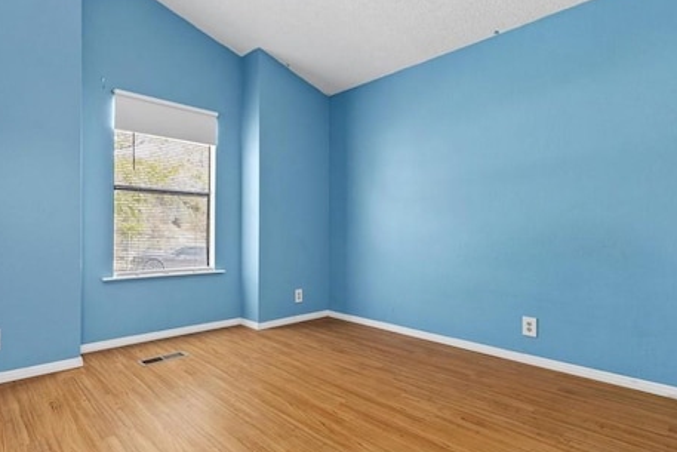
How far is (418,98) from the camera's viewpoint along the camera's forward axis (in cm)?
393

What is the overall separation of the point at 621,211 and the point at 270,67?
3316mm

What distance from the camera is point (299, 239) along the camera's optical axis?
4.39 metres

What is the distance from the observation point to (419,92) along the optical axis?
392 centimetres

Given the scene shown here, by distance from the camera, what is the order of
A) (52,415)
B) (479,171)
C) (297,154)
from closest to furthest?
(52,415) < (479,171) < (297,154)

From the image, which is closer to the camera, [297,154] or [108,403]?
[108,403]

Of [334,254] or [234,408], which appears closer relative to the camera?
[234,408]

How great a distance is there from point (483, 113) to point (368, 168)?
130cm

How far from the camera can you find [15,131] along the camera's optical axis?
240 centimetres

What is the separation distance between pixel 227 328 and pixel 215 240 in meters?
0.92

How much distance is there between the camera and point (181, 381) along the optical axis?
8.16 ft

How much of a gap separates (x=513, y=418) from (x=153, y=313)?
2.92 m

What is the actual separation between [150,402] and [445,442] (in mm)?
1640

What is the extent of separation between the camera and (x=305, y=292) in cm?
446

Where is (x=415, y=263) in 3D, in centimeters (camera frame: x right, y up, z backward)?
(74, -37, -392)

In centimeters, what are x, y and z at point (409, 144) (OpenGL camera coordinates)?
(69, 81, -400)

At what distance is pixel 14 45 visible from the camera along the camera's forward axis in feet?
7.92

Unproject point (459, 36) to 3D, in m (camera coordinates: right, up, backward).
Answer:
(1.02, 1.62, -3.47)

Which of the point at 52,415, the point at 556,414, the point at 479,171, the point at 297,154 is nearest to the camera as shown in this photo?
the point at 52,415

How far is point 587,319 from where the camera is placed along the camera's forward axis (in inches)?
115

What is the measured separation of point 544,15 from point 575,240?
67.5 inches

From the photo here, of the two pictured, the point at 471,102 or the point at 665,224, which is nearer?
the point at 665,224

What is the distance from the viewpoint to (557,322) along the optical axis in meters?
3.04
